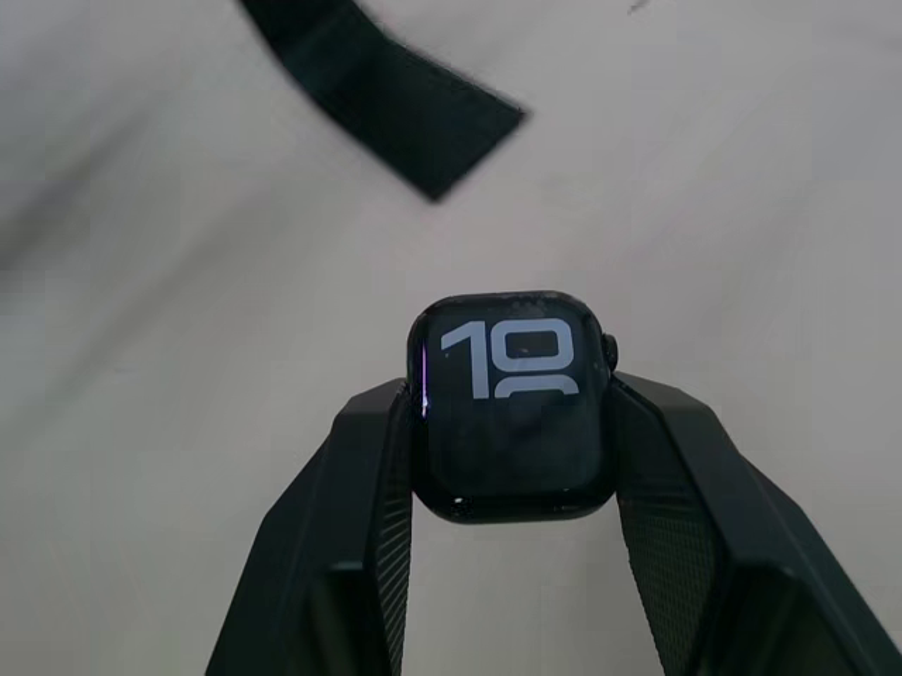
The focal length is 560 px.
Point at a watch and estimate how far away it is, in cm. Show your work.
Position in the image: (513, 407)
Endpoints: (511, 293), (511, 521)
Size in the image = 521 - 293 = 228 px
Real size ≈ 3.9 cm
Distance from the camera = focal length · real size / size in the image = 560 · 3.9 / 228 = 9.6 cm
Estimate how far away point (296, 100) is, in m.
0.272
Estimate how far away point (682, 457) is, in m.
0.068
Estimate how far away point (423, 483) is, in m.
0.089
